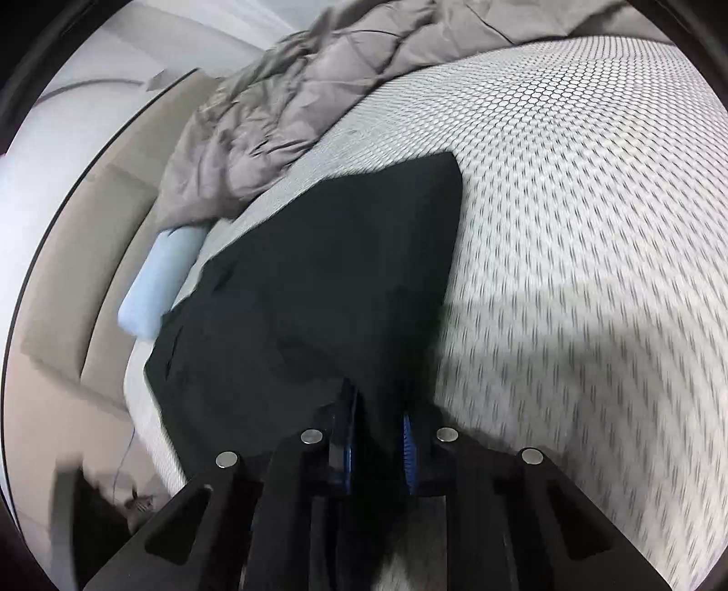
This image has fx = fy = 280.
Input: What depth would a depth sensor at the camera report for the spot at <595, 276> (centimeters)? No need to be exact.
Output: Approximately 8 centimetres
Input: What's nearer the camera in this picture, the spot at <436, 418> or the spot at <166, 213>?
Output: The spot at <436, 418>
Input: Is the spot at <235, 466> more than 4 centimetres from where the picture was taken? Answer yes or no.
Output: Yes
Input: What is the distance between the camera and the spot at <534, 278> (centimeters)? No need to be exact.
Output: Approximately 10 centimetres
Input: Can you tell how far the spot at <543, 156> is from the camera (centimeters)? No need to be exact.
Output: Approximately 11 centimetres
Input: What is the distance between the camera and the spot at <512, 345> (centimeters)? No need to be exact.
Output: Approximately 9 centimetres
